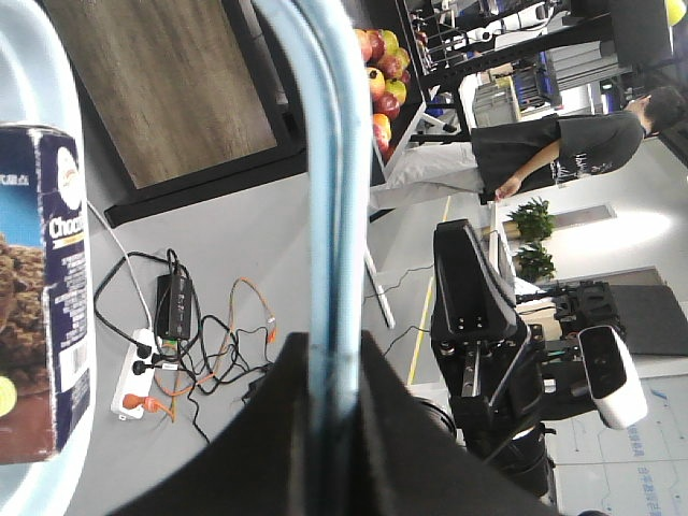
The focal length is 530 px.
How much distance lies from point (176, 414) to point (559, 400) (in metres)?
1.309

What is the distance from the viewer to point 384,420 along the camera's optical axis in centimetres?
7.9

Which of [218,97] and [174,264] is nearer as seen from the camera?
[218,97]

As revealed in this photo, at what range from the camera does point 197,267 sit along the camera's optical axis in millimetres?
1688

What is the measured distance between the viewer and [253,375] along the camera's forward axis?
6.087ft

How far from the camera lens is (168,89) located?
1.186m

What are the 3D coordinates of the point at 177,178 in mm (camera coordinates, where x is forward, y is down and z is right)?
(1284, -135, -370)

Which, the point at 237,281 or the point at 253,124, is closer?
the point at 253,124

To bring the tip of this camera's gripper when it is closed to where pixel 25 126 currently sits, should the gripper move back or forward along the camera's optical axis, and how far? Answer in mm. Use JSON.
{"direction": "forward", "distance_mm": 79}

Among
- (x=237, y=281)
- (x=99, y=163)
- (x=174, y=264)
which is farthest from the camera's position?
(x=237, y=281)

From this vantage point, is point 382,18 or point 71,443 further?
point 382,18

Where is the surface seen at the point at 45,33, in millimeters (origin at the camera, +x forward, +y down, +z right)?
(256, -96, -136)

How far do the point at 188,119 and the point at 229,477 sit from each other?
1.219 m

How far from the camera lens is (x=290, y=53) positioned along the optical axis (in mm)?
86

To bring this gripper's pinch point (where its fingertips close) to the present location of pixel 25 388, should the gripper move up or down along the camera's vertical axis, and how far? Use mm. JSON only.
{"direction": "down", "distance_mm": 28}

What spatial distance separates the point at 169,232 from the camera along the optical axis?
1594 mm

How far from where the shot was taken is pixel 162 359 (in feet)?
4.658

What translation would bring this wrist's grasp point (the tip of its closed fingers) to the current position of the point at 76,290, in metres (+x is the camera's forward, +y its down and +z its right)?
(0.090, -0.008, -0.100)

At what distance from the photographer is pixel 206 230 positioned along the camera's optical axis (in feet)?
5.826

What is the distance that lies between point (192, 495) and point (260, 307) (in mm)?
1970

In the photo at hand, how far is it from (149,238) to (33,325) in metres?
1.373

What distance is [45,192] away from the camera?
19.3 centimetres

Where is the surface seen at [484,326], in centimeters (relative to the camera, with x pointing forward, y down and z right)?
(35.2, 6.1, 10.1)

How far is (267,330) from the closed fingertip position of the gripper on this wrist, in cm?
193.0

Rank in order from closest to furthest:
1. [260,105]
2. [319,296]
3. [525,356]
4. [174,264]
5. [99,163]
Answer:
[319,296] < [525,356] < [260,105] < [99,163] < [174,264]

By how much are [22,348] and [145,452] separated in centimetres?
131.2

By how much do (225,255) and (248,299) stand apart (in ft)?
0.637
